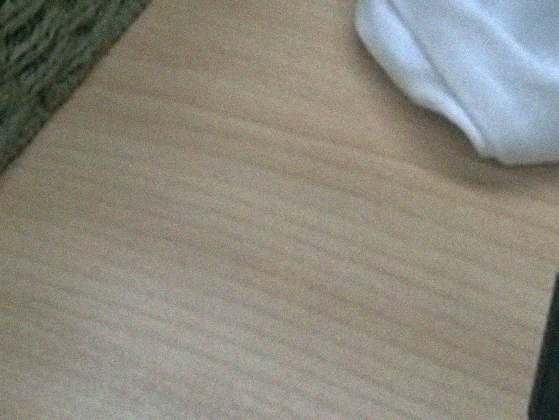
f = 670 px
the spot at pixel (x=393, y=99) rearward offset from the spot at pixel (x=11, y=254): 2 in.
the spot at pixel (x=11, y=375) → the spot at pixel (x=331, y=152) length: 4 in.
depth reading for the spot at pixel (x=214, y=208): 7 in.
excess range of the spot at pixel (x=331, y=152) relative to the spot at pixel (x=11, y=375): 2 in.
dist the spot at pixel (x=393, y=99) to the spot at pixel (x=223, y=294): 3 in.
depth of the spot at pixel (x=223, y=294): 6 in.
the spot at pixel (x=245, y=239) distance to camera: 7 in.
